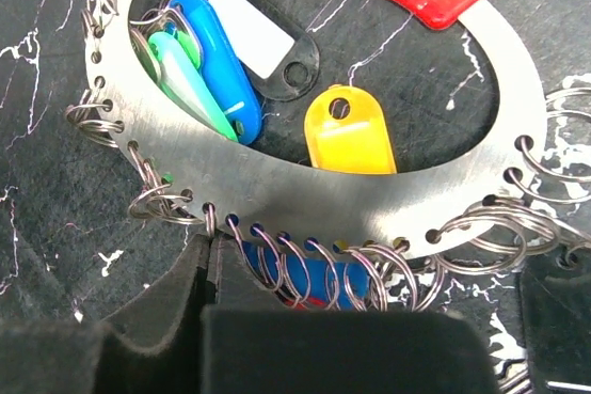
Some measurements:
The length of the white tag at x=261, y=41 is what (cm)? A rough figure will do.
Answer:
3 cm
how wide would u say the yellow key at x=346, y=134 is
Options: 2 cm | 4 cm
Answer:
2 cm
